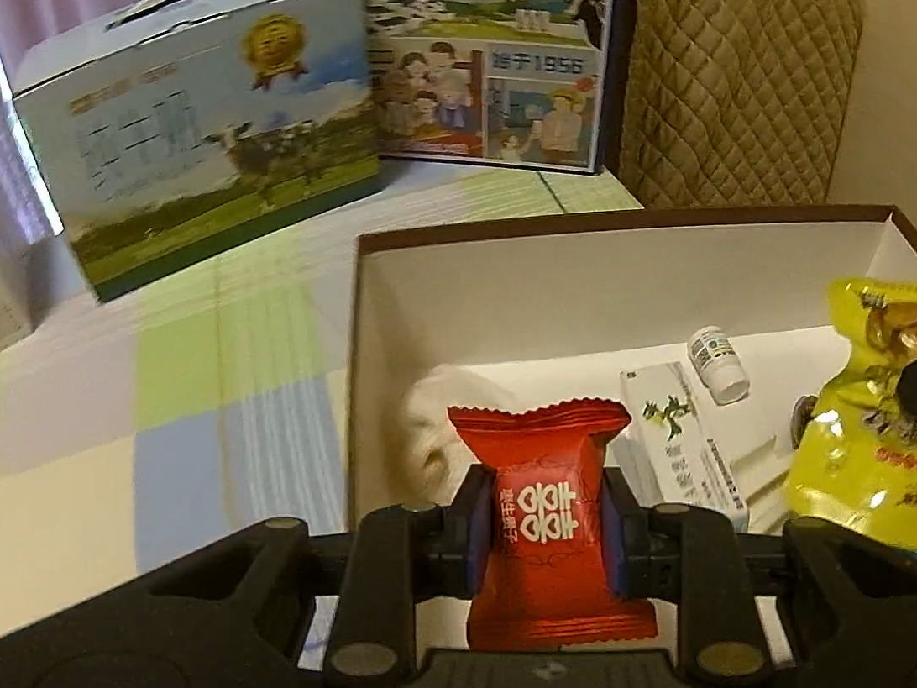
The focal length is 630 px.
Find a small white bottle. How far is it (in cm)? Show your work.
Position in the image: (713, 356)
Edges: (699, 330), (736, 400)
Size in pixels = √((736 − 699)² + (400 − 330)²) = 79 px
Physical size ≈ 5.2 cm
Depth = focal length × physical size / size in pixels = 630 × 5.2 / 79 = 41.5 cm
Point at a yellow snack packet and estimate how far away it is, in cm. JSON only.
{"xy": [913, 485], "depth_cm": 17.8}
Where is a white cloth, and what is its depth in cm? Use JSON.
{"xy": [437, 459], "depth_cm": 31.9}
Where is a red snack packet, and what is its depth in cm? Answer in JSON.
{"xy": [545, 587], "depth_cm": 13.0}
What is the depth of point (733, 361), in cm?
39.3
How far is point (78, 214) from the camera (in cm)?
36.8
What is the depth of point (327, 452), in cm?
36.4
